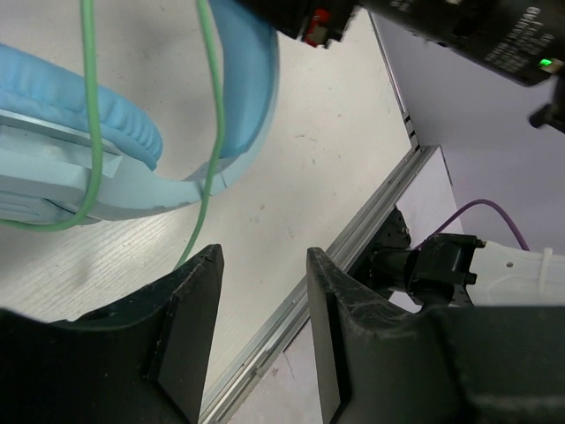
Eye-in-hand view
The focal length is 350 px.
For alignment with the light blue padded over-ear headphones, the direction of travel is left.
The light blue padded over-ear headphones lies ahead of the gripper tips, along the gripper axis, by 0.014 meters.
